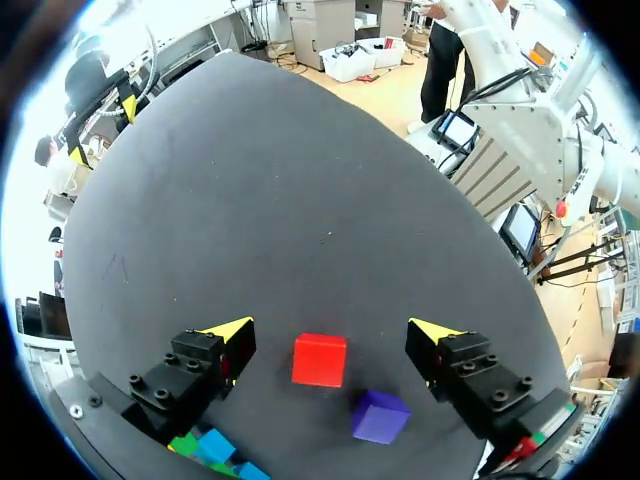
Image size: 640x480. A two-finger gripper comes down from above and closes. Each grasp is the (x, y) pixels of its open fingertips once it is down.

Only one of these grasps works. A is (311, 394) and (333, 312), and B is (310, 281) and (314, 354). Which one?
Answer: A

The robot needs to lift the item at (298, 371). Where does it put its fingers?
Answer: [[284, 351], [359, 358]]

